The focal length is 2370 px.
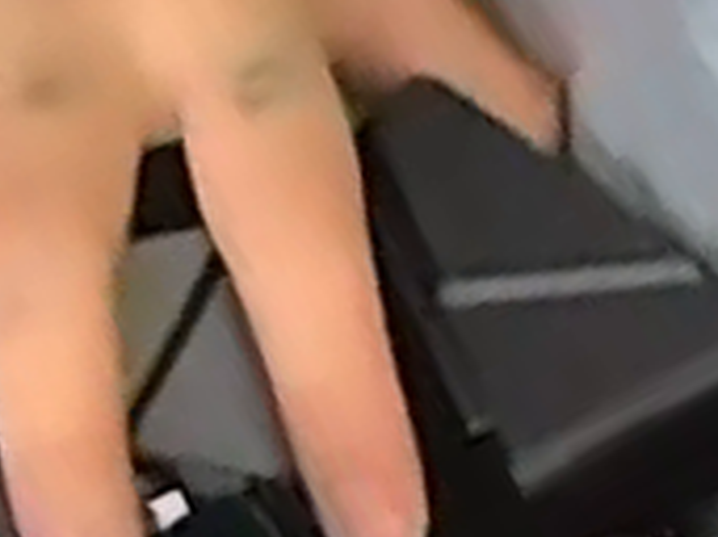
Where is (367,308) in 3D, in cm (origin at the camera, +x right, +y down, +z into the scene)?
(0.1, 0.5, 30.4)

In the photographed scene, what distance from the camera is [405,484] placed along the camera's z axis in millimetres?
305

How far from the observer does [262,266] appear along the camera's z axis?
0.30 m

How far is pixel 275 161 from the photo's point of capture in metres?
0.30

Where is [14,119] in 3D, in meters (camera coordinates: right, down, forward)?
(-0.044, -0.019, 0.302)

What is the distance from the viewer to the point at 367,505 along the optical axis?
30.6 centimetres

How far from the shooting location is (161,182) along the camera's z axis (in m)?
0.32

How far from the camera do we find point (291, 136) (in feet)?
1.00

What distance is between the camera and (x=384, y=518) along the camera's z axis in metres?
0.31

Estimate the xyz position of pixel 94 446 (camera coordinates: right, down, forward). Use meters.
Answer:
(-0.032, 0.022, 0.285)

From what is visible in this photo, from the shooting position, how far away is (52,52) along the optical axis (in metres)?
0.31

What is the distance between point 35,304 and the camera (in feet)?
0.94
